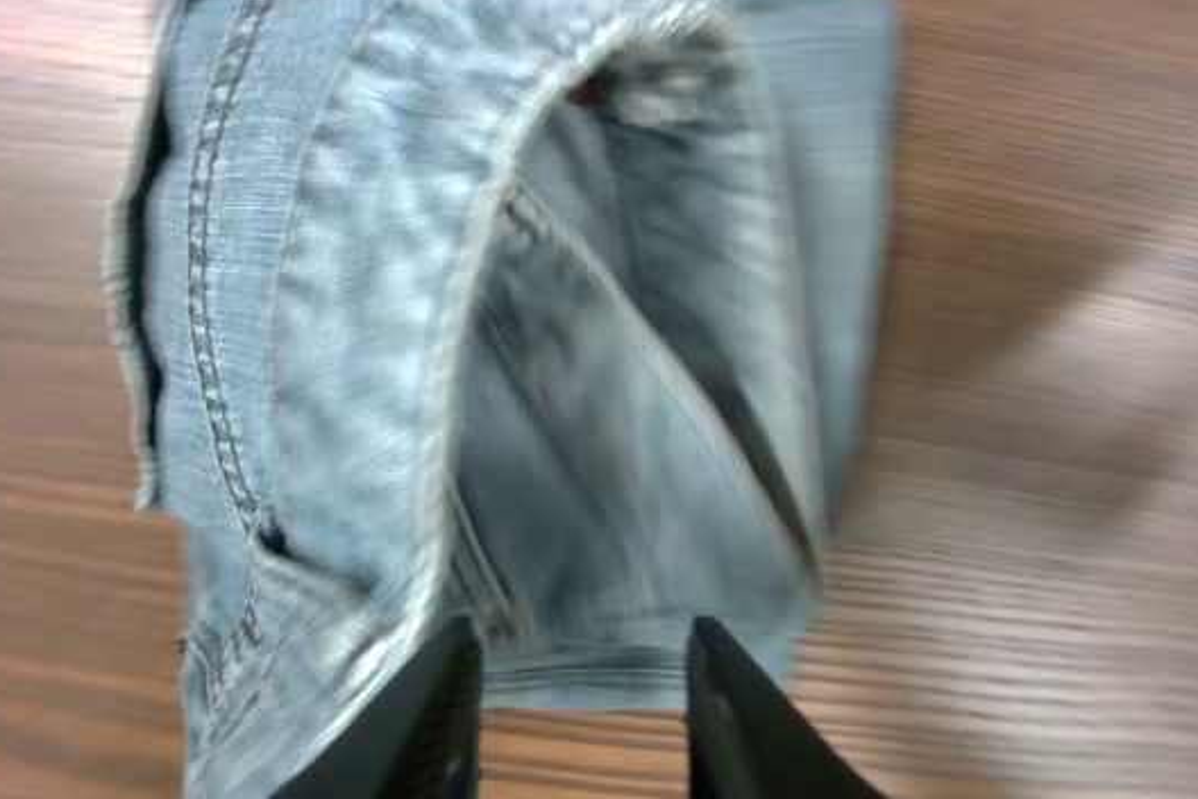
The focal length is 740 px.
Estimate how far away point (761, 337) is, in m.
0.253
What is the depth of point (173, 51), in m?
0.229
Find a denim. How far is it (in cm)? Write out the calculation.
Pixel: (595, 200)
Opposite edges: (130, 389), (863, 389)
Apparent span = 863 − 130 = 733 px
Real span ≈ 25.8 cm
Distance = focal length × real span ÷ apparent span = 740 × 25.8 ÷ 733 = 26.0 cm
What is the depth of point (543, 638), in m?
0.271
